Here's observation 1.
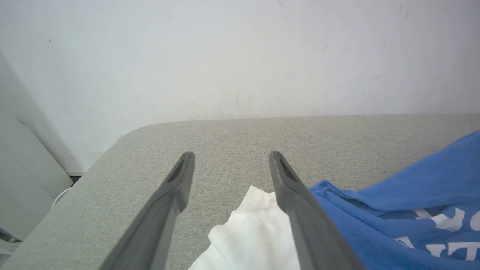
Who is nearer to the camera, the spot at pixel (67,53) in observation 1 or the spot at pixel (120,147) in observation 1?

spot at pixel (120,147) in observation 1

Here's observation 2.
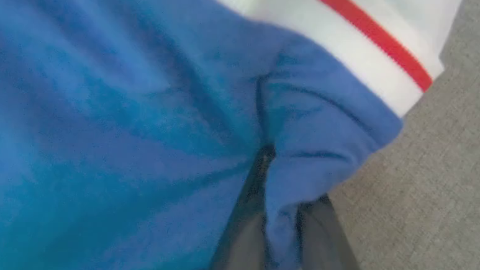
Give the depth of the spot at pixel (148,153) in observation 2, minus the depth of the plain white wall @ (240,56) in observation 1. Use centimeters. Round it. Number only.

-40

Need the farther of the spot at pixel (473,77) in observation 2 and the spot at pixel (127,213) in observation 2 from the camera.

spot at pixel (473,77) in observation 2

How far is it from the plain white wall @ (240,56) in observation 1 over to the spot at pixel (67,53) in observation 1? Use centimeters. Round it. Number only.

53

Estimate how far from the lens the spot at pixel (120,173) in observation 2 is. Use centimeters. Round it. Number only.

11

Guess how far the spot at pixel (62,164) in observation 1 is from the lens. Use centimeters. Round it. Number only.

83

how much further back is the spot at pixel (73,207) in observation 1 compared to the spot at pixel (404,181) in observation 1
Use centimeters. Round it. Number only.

6

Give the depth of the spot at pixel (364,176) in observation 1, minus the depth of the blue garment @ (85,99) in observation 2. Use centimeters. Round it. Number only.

14

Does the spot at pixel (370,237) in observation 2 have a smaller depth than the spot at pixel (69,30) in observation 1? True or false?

True.

